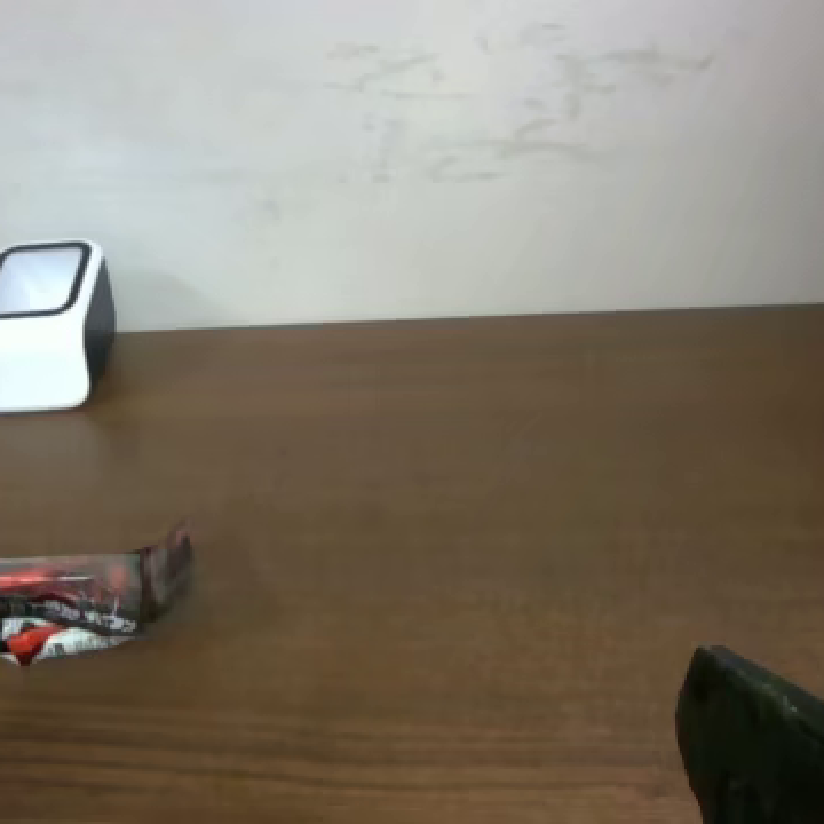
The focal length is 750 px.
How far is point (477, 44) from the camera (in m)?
0.516
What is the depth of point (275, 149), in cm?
56.4
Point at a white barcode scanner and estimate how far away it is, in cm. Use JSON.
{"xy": [35, 339], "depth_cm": 50.3}
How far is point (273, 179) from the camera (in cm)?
57.5
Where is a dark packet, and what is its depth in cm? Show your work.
Location: (30, 609)
Edges: (43, 556), (58, 655)
Size in pixels = √((58 − 43)² + (655 − 556)²) = 100 px
Real size ≈ 4.4 cm
Depth = focal length × real size ÷ size in pixels = 750 × 4.4 ÷ 100 = 33.0 cm
